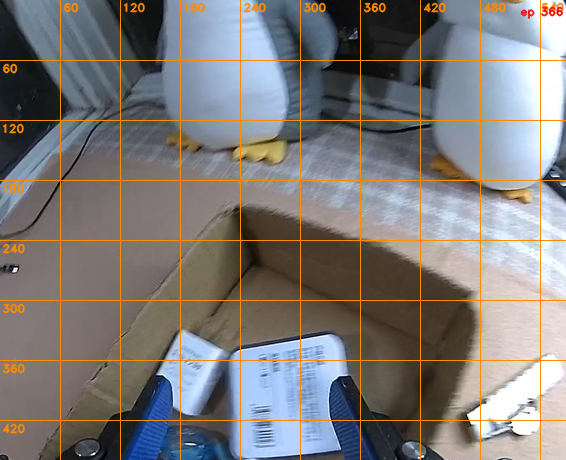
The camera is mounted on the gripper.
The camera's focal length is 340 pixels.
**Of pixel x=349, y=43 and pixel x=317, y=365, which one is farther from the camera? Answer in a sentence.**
It's pixel x=349, y=43.

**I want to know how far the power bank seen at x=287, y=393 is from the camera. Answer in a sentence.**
It's 16.8 centimeters away.

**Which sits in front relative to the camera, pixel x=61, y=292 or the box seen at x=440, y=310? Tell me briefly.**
Closer: the box seen at x=440, y=310

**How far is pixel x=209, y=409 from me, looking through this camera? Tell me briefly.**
Maybe 19.4 centimeters.

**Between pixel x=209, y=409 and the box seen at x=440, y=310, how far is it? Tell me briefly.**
Approximately 15.7 centimeters.

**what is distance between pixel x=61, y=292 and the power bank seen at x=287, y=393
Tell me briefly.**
About 26.1 centimeters apart.

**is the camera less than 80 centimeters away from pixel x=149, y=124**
Yes.

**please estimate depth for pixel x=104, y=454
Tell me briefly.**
Estimated at 6.0 centimeters.

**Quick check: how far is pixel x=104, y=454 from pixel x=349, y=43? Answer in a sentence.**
My estimate is 43.3 centimeters.

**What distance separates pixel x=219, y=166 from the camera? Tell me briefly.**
Roughly 35.6 centimeters from the viewpoint.

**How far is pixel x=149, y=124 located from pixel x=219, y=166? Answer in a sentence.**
My estimate is 18.7 centimeters.

